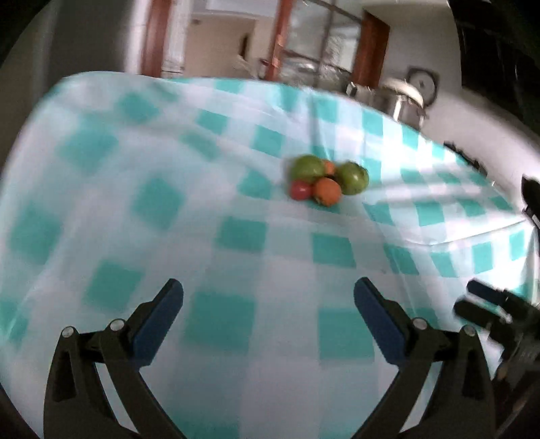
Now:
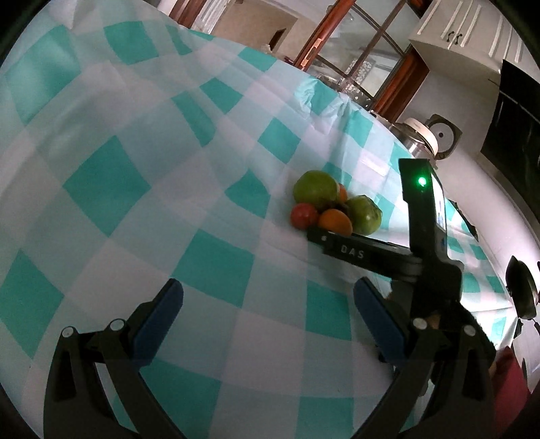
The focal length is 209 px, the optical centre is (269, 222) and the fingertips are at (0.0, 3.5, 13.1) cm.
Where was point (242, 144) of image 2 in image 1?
[239, 153]
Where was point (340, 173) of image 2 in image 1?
[323, 150]
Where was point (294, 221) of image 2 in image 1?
[294, 196]
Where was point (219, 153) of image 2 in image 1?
[224, 165]
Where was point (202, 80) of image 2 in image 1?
[195, 116]
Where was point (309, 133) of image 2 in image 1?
[288, 128]
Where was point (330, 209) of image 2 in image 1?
[321, 180]
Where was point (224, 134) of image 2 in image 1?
[223, 150]
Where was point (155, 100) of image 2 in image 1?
[164, 143]
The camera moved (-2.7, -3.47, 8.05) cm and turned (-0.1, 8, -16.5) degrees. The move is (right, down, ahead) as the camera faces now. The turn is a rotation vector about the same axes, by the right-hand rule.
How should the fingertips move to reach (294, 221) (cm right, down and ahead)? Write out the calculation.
Match in image 1: (294, 196)
Lens distortion: small
Corrected for the turn = (294, 196) rotated by (0.1, -8, 16.5) degrees = (271, 200)
Disparity in x = 271 − 294 = -23 px
Pixels from centre = 271 − 269 = 2 px
Depth = (focal length × move right − pixels from centre × move ahead) / disparity = (209 × (-2.7) − 2 × 8.05) / (-23) = (-564.3 − 16.1) / (-23) = -580.4 / (-23) = 25.2 cm
Right of the camera = (x − centre x) × depth / focal length = (294 − 269) × 25.2 / 209 = 3.0 cm
Down from the camera = (y − centre y) × depth / focal length = (221 − 222) × 25.2 / 209 = -0.1 cm
Offset = (right, down, depth) − fingertips = (3.0, -0.1, 25.2) − (0.0, 3.5, 13.1) = (3.0, -3.6, 12.1) cm
Between the fingers? no
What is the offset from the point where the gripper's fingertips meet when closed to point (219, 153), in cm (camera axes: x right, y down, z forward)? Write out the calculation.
Match in image 1: (224, 165)
Lens distortion: small
Corrected for the turn = (224, 165) rotated by (0.1, -8, 16.5) degrees = (212, 148)
Disparity in x = 212 − 219 = -7 px, too small to triangulate
Depth by eye ≈ 19.3 cm
Right of the camera ≈ -4.9 cm
Down from the camera ≈ -6.8 cm
Offset = (right, down, depth) − fingertips = (-4.9, -6.8, 19.3) − (0.0, 3.5, 13.1) = (-4.9, -10.3, 6.2) cm
Between the fingers? no
